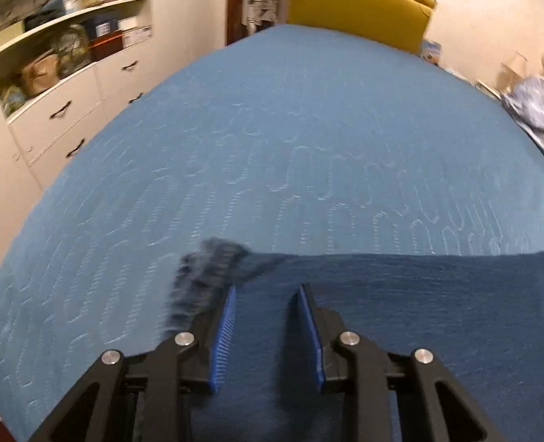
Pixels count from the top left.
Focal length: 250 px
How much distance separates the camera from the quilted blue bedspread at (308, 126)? I'd estimate 25.0 cm.
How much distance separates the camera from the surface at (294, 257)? I'd estimate 14.7 cm.
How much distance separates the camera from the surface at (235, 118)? I'd estimate 24.9 cm.
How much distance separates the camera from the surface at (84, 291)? I'd estimate 11.8 cm.
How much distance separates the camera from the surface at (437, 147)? I'd estimate 27.1 cm.
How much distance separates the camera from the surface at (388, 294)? I'd estimate 13.5 cm.
